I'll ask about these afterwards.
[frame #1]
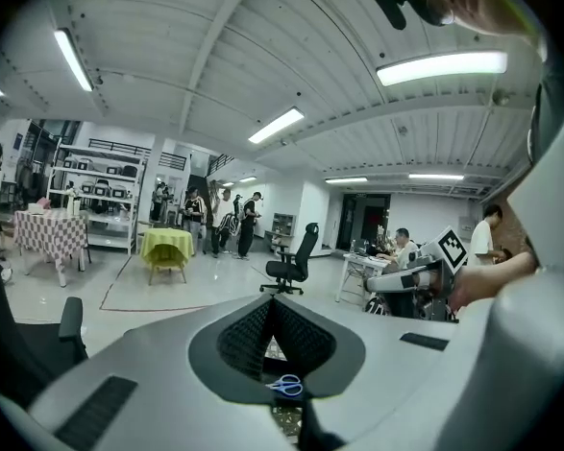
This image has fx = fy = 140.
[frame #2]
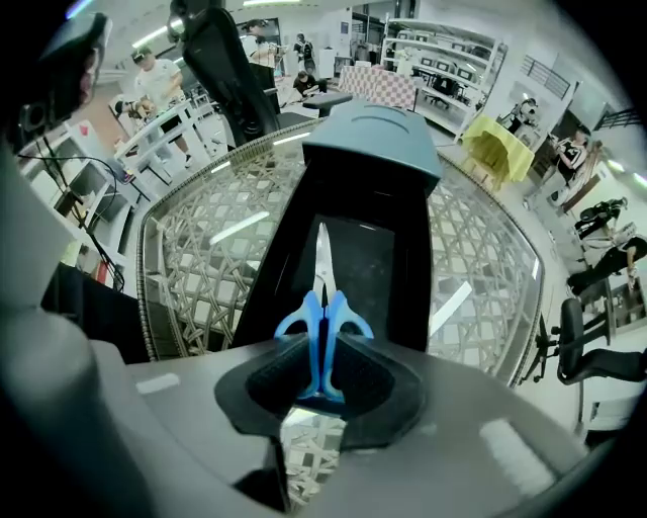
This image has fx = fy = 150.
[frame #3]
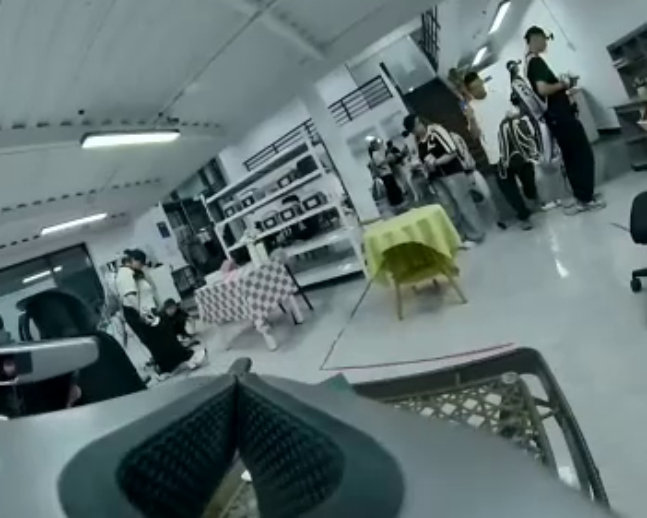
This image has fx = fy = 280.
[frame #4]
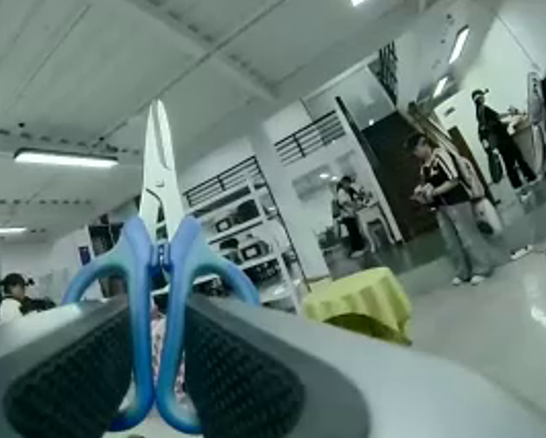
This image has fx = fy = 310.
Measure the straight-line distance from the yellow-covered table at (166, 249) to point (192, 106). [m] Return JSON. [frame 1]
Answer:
{"estimate_m": 2.47}
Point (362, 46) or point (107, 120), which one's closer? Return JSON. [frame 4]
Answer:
{"estimate": "point (107, 120)"}
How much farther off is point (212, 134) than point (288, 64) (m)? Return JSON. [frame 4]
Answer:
{"estimate_m": 0.66}
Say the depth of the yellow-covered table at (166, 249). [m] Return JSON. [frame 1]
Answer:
{"estimate_m": 1.80}
